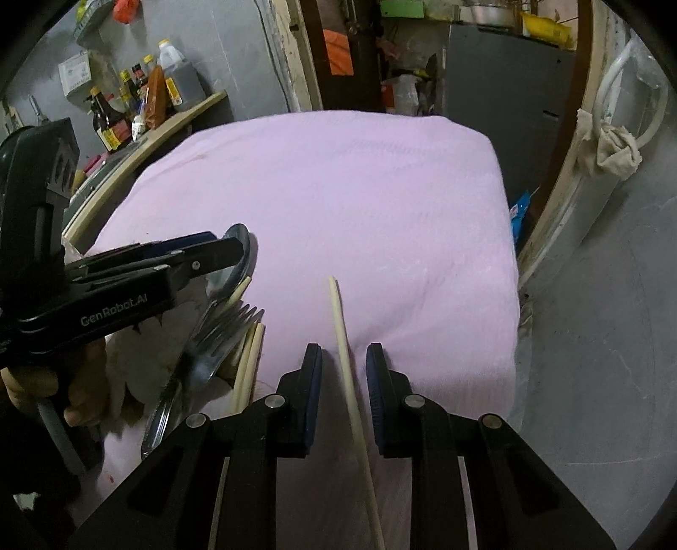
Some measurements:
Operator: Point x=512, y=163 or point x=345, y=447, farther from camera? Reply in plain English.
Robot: Looks like point x=512, y=163.
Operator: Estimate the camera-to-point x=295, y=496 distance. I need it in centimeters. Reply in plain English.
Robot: I'd say 9 cm.
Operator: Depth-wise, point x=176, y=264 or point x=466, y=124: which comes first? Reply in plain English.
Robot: point x=176, y=264
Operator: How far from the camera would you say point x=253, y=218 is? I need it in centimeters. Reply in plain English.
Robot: It's roughly 19 cm from the lens.
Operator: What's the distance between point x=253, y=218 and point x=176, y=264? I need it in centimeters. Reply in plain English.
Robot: Close to 9 cm.
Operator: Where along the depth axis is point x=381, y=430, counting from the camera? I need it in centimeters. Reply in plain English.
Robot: 7 cm.
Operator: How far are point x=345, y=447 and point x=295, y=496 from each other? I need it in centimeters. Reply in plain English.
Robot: Roughly 4 cm.
